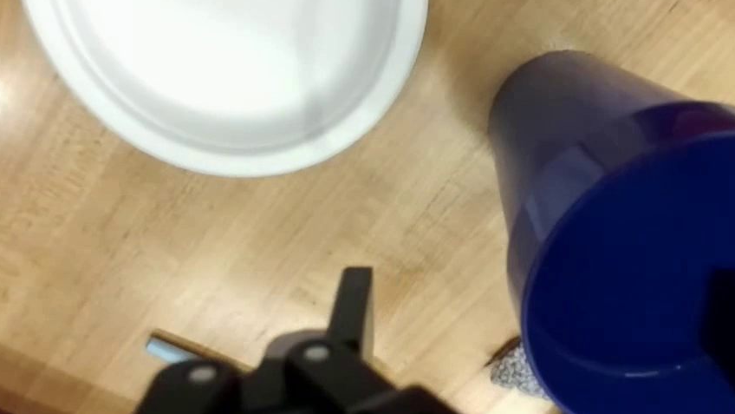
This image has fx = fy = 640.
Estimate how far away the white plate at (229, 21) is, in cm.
25.0
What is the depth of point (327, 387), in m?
0.105
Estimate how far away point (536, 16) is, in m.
0.267
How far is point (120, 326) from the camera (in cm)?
33.0
